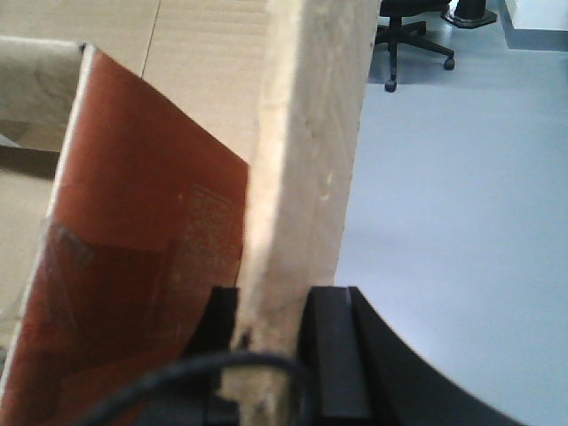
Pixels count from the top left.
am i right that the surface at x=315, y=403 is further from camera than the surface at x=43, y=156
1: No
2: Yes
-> 1
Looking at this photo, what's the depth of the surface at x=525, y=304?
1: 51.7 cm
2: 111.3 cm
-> 2
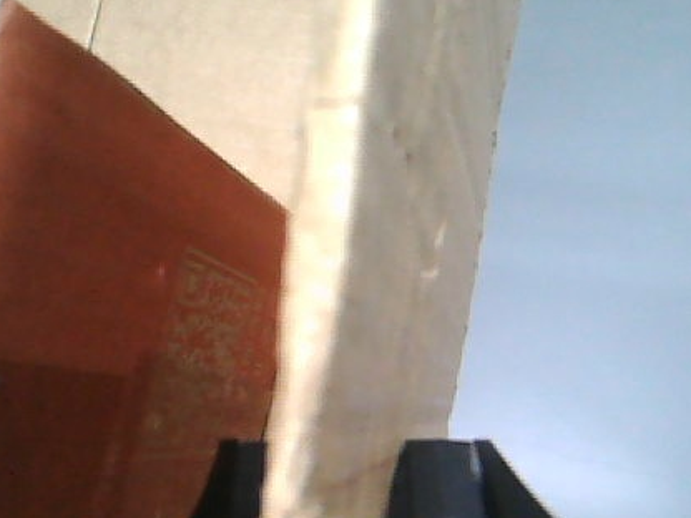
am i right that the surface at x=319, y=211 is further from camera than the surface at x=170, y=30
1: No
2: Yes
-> 1
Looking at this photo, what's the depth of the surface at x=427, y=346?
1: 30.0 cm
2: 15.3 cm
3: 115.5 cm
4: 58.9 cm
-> 2
